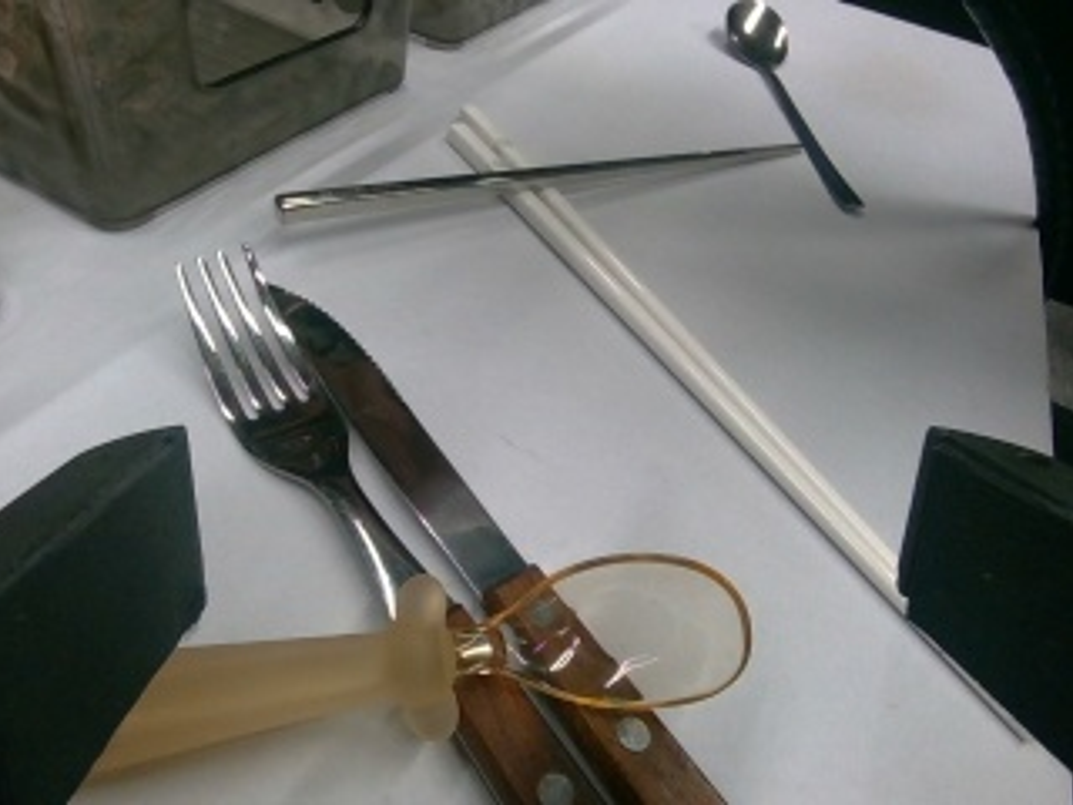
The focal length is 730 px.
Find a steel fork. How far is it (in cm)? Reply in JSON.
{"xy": [283, 414], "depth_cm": 16.9}
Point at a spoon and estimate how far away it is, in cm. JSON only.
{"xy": [762, 55], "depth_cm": 37.8}
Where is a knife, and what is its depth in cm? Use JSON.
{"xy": [648, 773], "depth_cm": 12.0}
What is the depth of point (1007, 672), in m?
0.073
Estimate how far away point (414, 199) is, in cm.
24.1
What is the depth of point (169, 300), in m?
0.194
